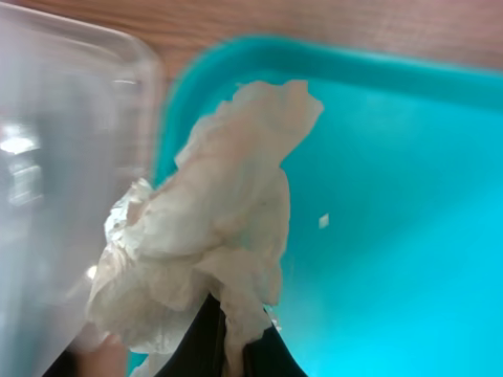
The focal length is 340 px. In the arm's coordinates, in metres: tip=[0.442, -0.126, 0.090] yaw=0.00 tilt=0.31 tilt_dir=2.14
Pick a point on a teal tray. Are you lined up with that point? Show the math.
Teal tray: pixel (424, 294)
Spot straight below the gripper: (261, 218)
Error right in the picture ≈ 0.087 m
Error up in the picture ≈ -0.038 m
Picture right, in the arm's axes = (cos(yaw), sin(yaw)) = (cos(0.00), sin(0.00)) = (1.000, 0.000)
Picture up, in the arm's axes = (-sin(yaw), cos(yaw)) = (0.000, 1.000)
Move = error right * picture right + error up * picture up = 0.087 * (1.000, 0.000) + (-0.038) * (0.000, 1.000) = (0.087, -0.038) m
New position = tip + move = (0.442, -0.126) + (0.087, -0.038) = (0.529, -0.164) m
Distance to move = sqrt(0.087^2 + (-0.038)^2) = 0.095 m
Lined up (within 0.02 m)? 0.095 >= 0.02, so no
